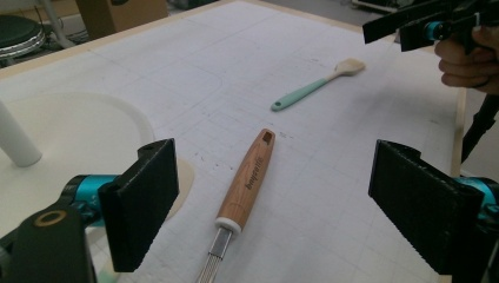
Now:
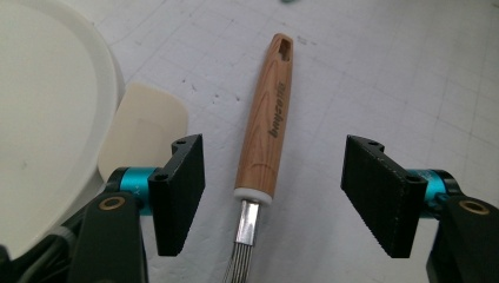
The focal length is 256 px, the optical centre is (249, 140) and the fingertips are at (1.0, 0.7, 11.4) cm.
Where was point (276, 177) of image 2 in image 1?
[247, 217]
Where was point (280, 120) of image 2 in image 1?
[255, 180]
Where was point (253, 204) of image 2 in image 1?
[226, 231]
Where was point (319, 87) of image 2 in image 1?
[291, 165]
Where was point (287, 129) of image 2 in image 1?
[262, 189]
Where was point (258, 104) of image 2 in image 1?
[241, 168]
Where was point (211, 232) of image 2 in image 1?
[195, 255]
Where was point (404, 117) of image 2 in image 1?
[355, 190]
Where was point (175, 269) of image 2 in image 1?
[164, 278]
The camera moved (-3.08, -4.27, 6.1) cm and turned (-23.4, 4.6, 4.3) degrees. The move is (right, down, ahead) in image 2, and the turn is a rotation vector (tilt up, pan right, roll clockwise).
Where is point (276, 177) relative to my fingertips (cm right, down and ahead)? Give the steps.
Match in image 1: (247, 217)
Lens distortion: small
Without the rotation = (247, 217) rotated by (23.4, -4.6, -4.3) degrees = (228, 111)
Parallax in y = 111 - 177 = -66 px
Pixels from centre = 111 - 140 = -29 px
Depth = (focal length × move down - pixels from centre × move ahead) / parallax = (256 × (-4.27) - (-29) × 6.1) / (-66) = (-1093.12 - (-176.9)) / (-66) = -916.22 / (-66) = 13.9 cm
Right of the camera = (x - centre x) × depth / focal length = (276 - 249) × 13.9 / 256 = 1.5 cm
Down from the camera = (y - centre y) × depth / focal length = (177 - 140) × 13.9 / 256 = 2.0 cm
Offset = (right, down, depth) - fingertips = (1.5, 2.0, 13.9) - (1.0, 0.7, 11.4) = (0.5, 1.3, 2.5) cm
Between the fingers? no
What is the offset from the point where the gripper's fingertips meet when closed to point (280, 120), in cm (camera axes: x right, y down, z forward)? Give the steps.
Match in image 1: (255, 180)
Lens distortion: small
Without the rotation = (255, 180) rotated by (23.4, -4.6, -4.3) degrees = (233, 74)
Parallax in x = 233 - 280 = -47 px
Pixels from centre = 233 - 249 = -16 px
Depth = (focal length × move right - pixels from centre × move ahead) / parallax = (256 × (-3.08) - (-16) × 6.1) / (-47) = (-788.48 - (-97.6)) / (-47) = -690.88 / (-47) = 14.7 cm
Right of the camera = (x - centre x) × depth / focal length = (280 - 249) × 14.7 / 256 = 1.8 cm
Down from the camera = (y - centre y) × depth / focal length = (120 - 140) × 14.7 / 256 = -1.1 cm
Offset = (right, down, depth) - fingertips = (1.8, -1.1, 14.7) - (1.0, 0.7, 11.4) = (0.8, -1.8, 3.3) cm
Between the fingers? no
